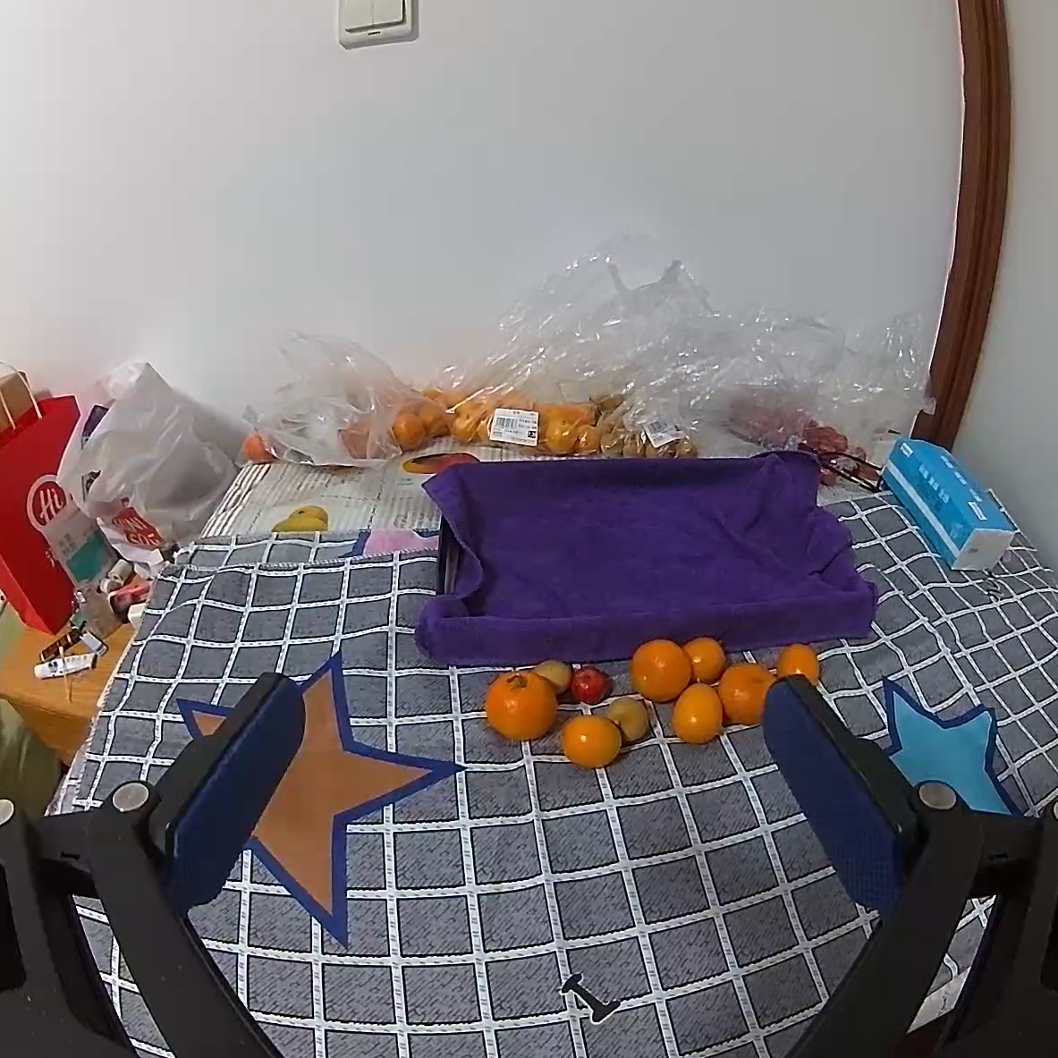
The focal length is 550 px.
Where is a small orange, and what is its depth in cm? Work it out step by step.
Pixel: (661, 668)
Endpoints: (630, 670), (691, 670)
Apparent size = 691 - 630 = 61 px
True size ≈ 3.9 cm
Distance from the camera = focal length * true size / apparent size = 550 * 3.9 / 61 = 35.2 cm
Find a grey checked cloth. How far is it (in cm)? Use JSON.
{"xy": [676, 878], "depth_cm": 24.3}
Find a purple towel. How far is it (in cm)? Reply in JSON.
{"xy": [581, 560], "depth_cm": 45.2}
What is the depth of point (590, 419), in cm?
60.7
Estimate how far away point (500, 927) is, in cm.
22.3
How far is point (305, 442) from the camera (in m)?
0.524
